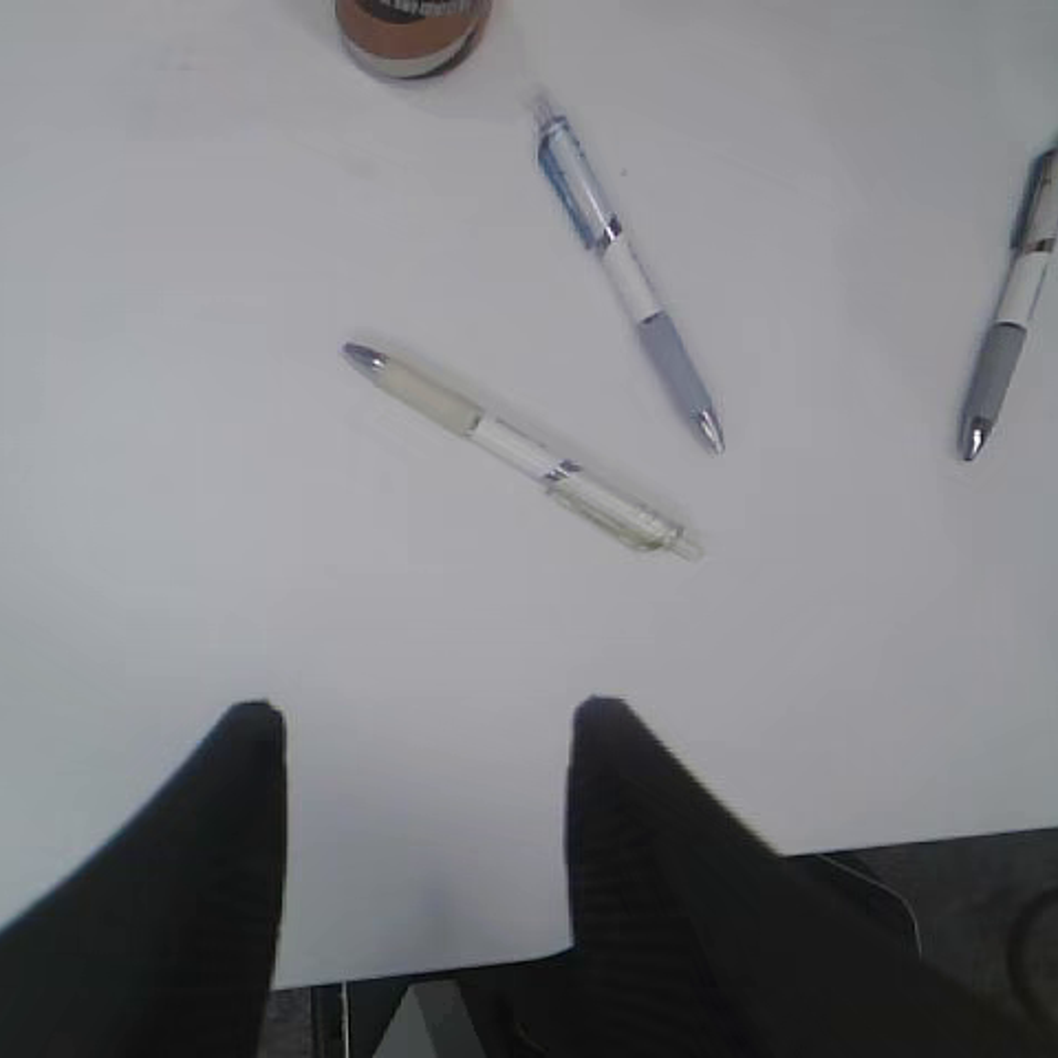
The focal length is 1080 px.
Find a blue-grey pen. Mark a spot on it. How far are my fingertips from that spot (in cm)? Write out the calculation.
Where the fingertips would meet: pixel (428, 779), depth ≈ 12.0 cm
Blue-grey pen: pixel (563, 155), depth ≈ 40.0 cm
Ahead = object depth − fingertip depth = 40.0 − 12.0 = 28.0 cm
Right of the fingertips ≈ 5.5 cm
Down from the fingertips ≈ -15.6 cm
Distance = √(ahead² + right² + down²) = √(28.0² + 5.5² + (-15.6)²) = 32.5 cm
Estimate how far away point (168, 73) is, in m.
0.40
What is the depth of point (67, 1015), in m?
0.07
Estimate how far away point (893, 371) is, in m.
0.41
